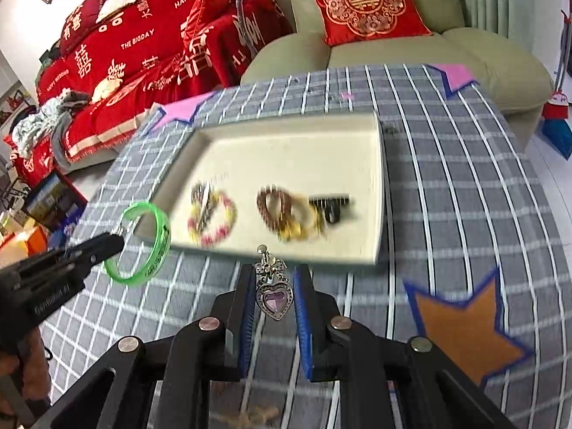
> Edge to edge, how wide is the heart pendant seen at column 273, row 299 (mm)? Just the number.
17
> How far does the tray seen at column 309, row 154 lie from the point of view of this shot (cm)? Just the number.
34.3
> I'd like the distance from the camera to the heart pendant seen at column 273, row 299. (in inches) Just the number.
4.8
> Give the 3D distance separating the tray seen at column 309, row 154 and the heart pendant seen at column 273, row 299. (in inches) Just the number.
9.9
